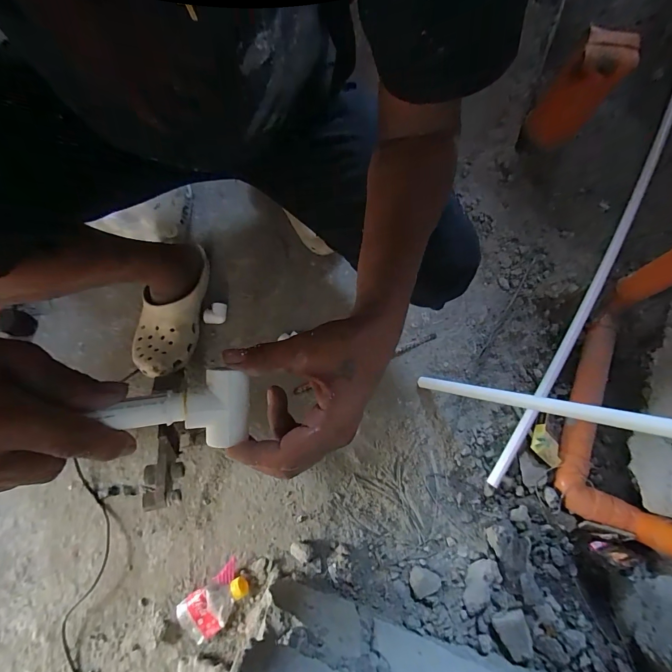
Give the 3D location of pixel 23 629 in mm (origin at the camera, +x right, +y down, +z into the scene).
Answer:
(-559, 527, 629)

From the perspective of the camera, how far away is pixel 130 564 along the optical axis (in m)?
0.639

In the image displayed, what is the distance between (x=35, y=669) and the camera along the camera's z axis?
1.998 ft

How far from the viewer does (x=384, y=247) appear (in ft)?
1.093

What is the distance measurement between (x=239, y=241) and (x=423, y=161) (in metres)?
0.521

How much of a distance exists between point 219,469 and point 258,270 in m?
0.408

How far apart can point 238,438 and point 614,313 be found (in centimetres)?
85.4

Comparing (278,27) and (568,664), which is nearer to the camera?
(278,27)

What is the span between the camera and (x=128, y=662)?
0.600 meters

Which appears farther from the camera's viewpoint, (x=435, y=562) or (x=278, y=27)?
(x=435, y=562)

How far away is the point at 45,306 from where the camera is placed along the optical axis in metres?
0.771

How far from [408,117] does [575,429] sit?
68.9cm

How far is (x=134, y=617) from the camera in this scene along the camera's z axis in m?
0.616

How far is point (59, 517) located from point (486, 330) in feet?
2.993

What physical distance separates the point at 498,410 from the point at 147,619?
2.463 ft

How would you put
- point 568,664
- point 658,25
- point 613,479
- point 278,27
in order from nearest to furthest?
point 278,27, point 568,664, point 613,479, point 658,25

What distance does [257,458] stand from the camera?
240 mm

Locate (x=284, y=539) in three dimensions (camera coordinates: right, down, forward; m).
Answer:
(-0.091, 0.366, 0.624)

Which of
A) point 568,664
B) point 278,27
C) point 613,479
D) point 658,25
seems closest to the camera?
point 278,27

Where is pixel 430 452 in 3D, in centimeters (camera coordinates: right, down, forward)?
(18.3, 22.5, 66.8)

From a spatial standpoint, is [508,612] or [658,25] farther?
[658,25]

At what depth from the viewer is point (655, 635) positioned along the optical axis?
530 mm

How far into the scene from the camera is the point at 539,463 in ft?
2.290
